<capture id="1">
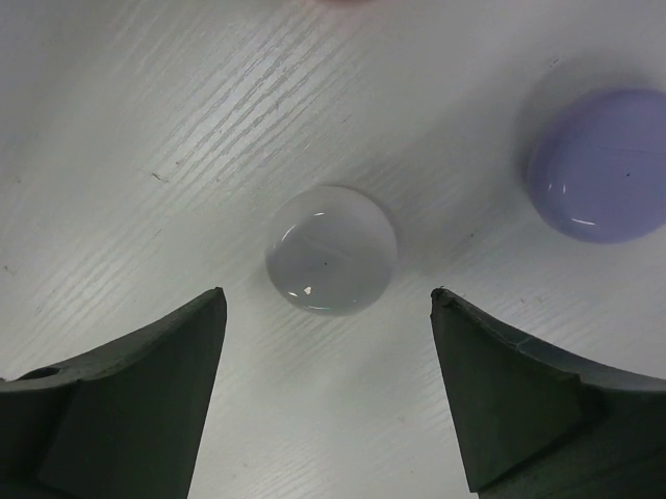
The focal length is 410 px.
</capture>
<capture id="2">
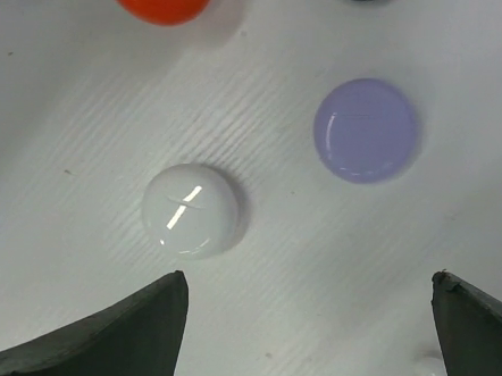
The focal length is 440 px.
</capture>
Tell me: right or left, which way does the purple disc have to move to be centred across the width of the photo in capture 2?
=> left
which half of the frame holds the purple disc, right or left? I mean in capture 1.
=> right
